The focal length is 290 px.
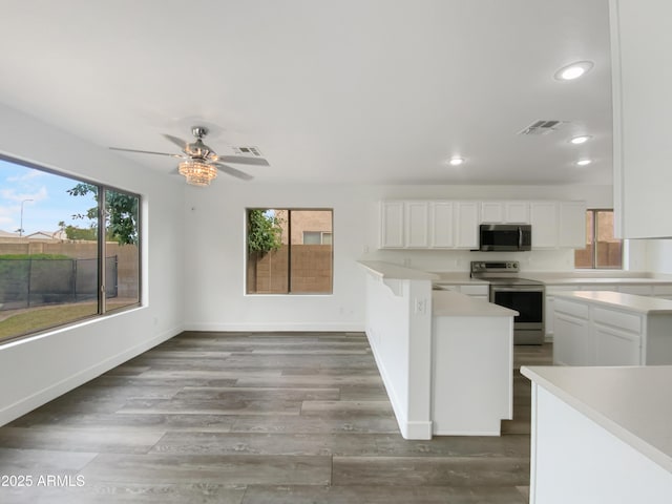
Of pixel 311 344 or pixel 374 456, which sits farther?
pixel 311 344

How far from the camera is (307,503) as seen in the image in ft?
5.11

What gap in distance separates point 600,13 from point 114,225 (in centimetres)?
448

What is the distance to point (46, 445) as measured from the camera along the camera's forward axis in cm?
200

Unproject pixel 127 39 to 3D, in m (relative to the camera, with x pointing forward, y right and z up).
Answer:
(1.52, -1.09, 1.11)

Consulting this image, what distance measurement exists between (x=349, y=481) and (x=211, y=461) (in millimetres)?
882

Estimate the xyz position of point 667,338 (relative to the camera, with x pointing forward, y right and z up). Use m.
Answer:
(2.27, 2.58, -0.67)

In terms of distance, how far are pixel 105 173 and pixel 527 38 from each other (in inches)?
155

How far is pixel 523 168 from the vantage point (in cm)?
380

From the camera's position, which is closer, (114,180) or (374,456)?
(374,456)

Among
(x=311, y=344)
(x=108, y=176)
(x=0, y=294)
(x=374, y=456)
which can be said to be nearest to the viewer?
(x=374, y=456)

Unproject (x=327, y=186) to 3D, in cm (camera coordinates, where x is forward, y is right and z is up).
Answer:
(478, -15, 108)

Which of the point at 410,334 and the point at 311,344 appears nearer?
the point at 410,334

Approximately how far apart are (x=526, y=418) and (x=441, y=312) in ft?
3.97

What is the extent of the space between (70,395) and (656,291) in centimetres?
708

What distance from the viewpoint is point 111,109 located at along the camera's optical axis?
2264mm

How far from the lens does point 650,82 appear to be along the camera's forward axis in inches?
26.9

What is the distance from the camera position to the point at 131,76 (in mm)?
1829

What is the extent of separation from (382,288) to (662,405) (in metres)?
2.49

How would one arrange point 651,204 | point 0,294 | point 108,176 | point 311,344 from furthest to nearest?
point 311,344
point 108,176
point 0,294
point 651,204

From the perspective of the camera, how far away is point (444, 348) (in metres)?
2.10

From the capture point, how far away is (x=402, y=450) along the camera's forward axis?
6.41ft

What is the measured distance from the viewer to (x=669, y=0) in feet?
2.13
